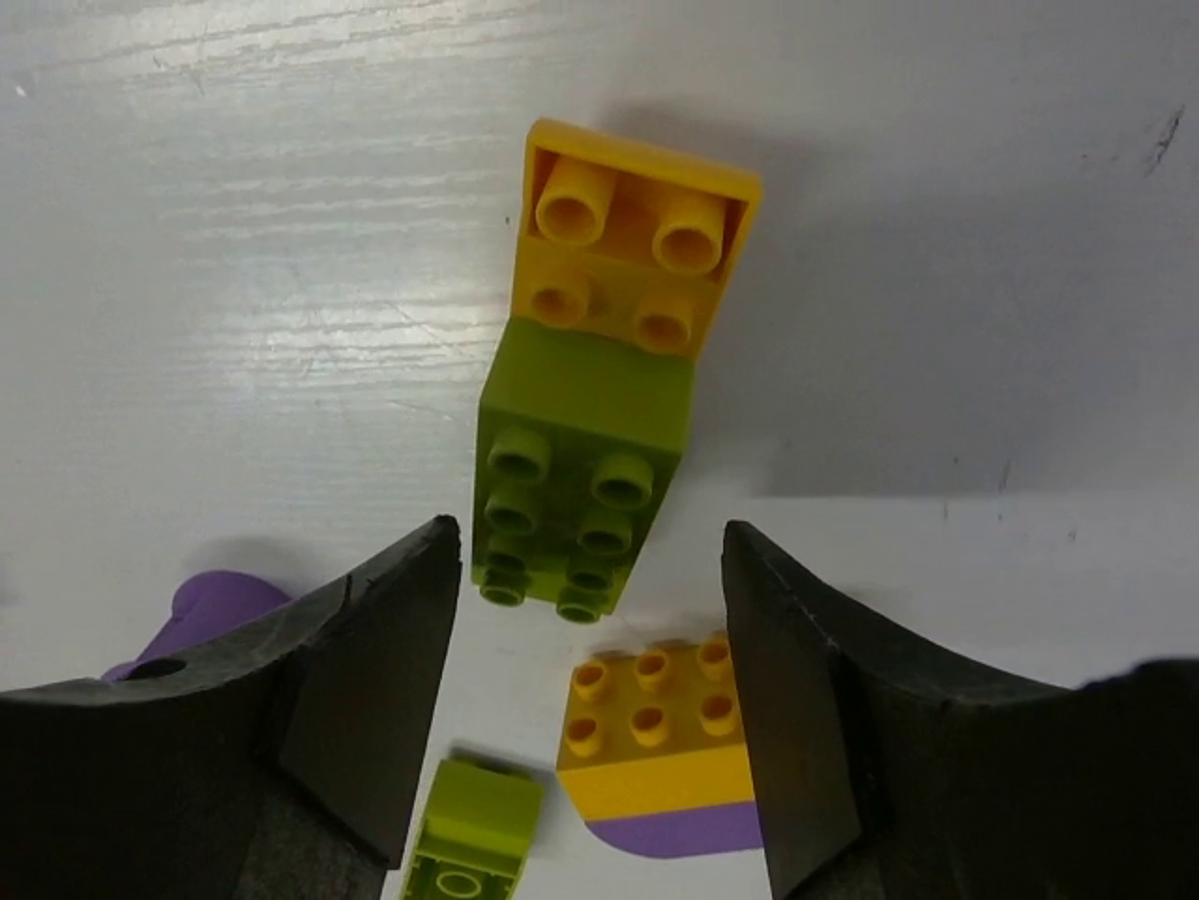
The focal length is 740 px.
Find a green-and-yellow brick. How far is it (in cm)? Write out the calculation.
Pixel: (583, 467)
Opposite edges: (496, 355), (690, 404)
Size in the image = √((690 - 496)² + (404 - 355)²) = 200 px
Real size ≈ 3.1 cm
Distance from the camera = focal length · real size / size in the image = 740 · 3.1 / 200 = 11.5 cm
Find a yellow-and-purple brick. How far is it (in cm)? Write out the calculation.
Pixel: (666, 743)
Opposite edges: (635, 653), (668, 857)
Size in the image = √((668 - 635)² + (857 - 653)²) = 207 px
Real size ≈ 4.9 cm
Distance from the camera = focal length · real size / size in the image = 740 · 4.9 / 207 = 17.5 cm
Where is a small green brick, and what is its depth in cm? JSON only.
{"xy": [459, 835], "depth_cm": 20.3}
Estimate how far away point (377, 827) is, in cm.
10.0
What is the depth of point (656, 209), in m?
0.102
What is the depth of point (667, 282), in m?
0.109
